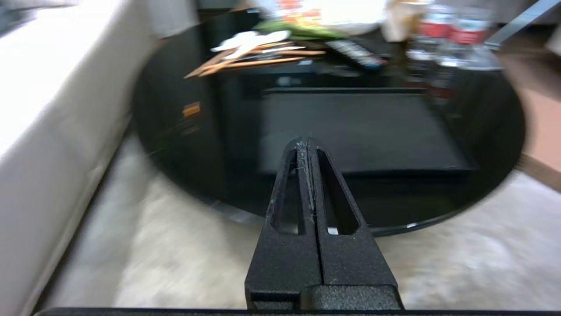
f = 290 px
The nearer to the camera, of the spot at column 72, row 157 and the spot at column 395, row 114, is the spot at column 395, row 114.
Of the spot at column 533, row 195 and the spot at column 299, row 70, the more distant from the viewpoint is the spot at column 533, row 195.
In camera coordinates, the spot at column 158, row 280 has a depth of 0.83 m.
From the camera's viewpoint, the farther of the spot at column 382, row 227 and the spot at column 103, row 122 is the spot at column 103, row 122.
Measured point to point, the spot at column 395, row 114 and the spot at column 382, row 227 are 0.28 m apart.
